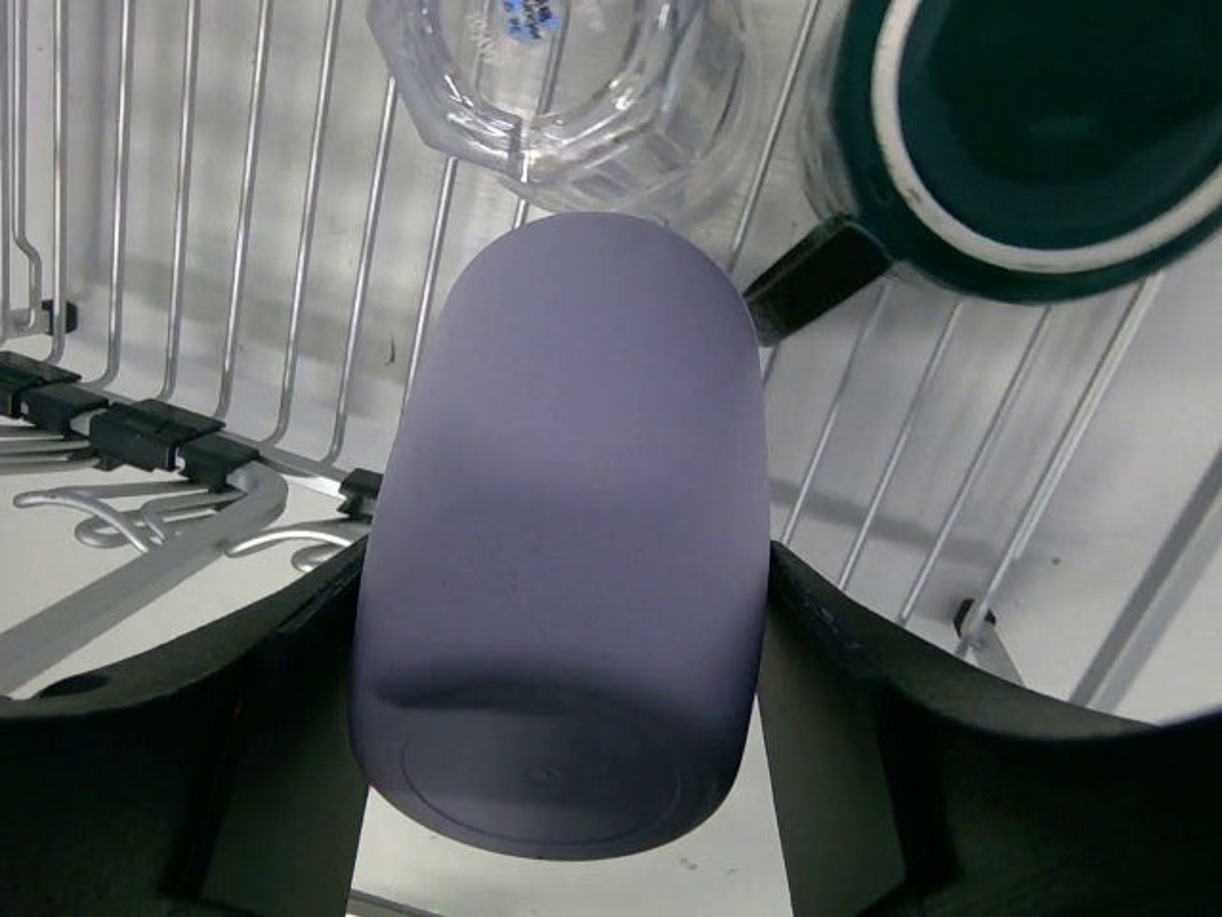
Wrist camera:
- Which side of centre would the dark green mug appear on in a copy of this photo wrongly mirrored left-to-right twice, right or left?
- right
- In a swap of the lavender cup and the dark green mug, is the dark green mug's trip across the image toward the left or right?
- left
